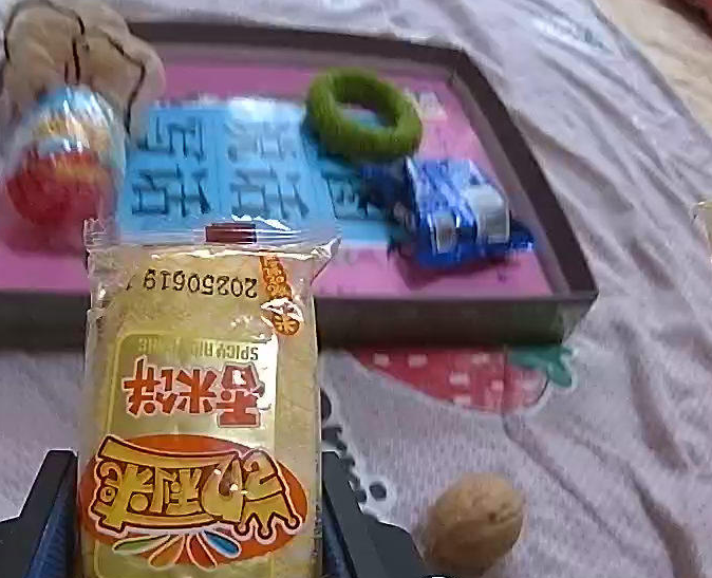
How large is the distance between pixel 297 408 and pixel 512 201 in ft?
0.972

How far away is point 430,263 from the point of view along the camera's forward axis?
1.041 feet

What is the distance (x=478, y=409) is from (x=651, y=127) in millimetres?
348

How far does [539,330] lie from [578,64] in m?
0.335

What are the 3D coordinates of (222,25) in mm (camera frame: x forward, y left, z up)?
(398, 81, 173)

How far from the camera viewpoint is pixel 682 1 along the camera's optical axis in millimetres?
847

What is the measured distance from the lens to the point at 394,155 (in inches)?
14.21

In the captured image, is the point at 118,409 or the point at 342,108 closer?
the point at 118,409

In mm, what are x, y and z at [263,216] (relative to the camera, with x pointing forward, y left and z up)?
(323, 46, 36)

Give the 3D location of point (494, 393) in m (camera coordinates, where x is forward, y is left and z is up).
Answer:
(0.286, -0.063, -0.046)

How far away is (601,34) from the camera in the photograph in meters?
0.608

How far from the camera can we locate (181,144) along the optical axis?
1.140 ft

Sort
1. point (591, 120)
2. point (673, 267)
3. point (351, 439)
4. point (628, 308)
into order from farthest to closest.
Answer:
point (591, 120)
point (673, 267)
point (628, 308)
point (351, 439)

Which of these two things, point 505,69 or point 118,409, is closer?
point 118,409

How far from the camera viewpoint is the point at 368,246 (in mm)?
326

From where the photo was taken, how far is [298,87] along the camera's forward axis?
407 millimetres

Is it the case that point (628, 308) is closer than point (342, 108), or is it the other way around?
point (628, 308)

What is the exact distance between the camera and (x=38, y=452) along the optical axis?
0.215 metres

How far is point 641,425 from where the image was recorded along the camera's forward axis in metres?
0.287

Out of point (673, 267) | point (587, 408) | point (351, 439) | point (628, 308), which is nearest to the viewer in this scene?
point (351, 439)

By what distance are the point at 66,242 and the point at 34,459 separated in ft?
0.347

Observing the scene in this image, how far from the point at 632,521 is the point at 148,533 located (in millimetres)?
229

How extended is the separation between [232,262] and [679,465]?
25.4cm
